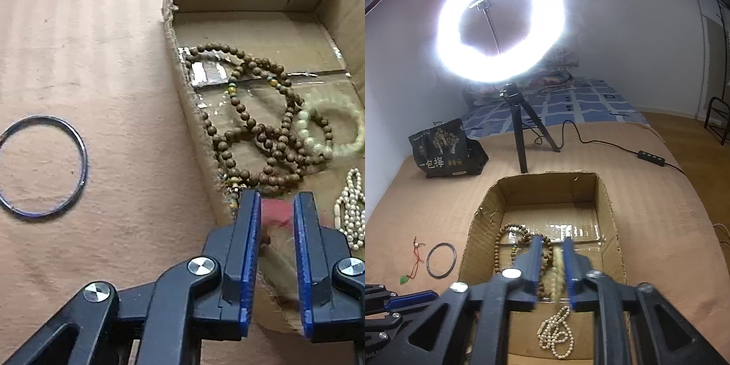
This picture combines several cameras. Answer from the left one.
Q: For pixel 334,336 and pixel 170,245, whose distance to the camera is larger? Reply in plain English.
A: Out of pixel 334,336 and pixel 170,245, the one further from the camera is pixel 170,245.
Q: Tell me the distance from the viewpoint to pixel 351,156. Reply in plain English.
A: The estimated depth of pixel 351,156 from the camera is 23.9 cm.
Q: Pixel 304,158 from pixel 93,262, distance? Reply in plain English.
A: The vector from pixel 304,158 to pixel 93,262 has a length of 15.7 cm.
Q: So how far away from us is pixel 304,158 in this picture? Reply in plain English.
A: Pixel 304,158 appears at a camera distance of 22.5 cm.
Q: So is pixel 93,262 further from the camera than 40 cm, would you say?
A: No
Q: Along the viewing direction, how far away is pixel 200,175? Reply in plain English.
A: Pixel 200,175 is at a depth of 22.5 cm.
Q: So how far away from us is pixel 197,209 in this picture? Reply in plain English.
A: Seen from the camera, pixel 197,209 lies at a depth of 21.7 cm.
